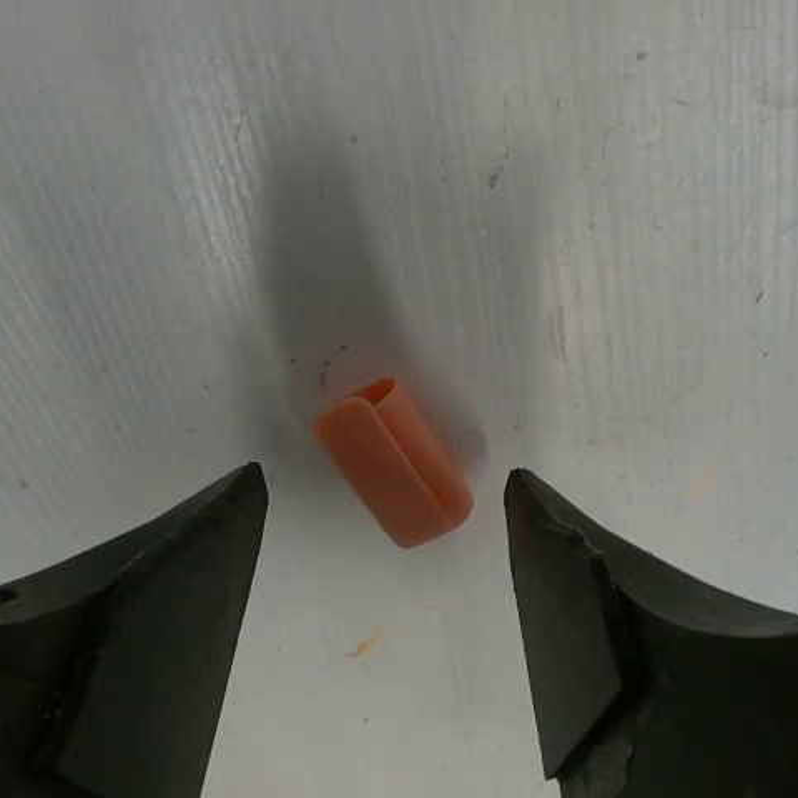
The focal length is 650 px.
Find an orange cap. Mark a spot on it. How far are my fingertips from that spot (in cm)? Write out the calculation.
Where the fingertips would meet: pixel (383, 481), depth ≈ 14.9 cm
Orange cap: pixel (404, 474), depth ≈ 14.7 cm
Forward = object depth − fingertip depth = 14.7 − 14.9 = -0.2 cm
Right of the fingertips ≈ 0.5 cm
Down from the fingertips ≈ -0.2 cm
Total distance = √(forward² + right² + down²) = √((-0.2)² + 0.5² + (-0.2)²) = 0.6 cm
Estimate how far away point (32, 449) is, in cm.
16.3
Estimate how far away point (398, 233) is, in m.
0.136
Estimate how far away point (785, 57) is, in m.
0.119
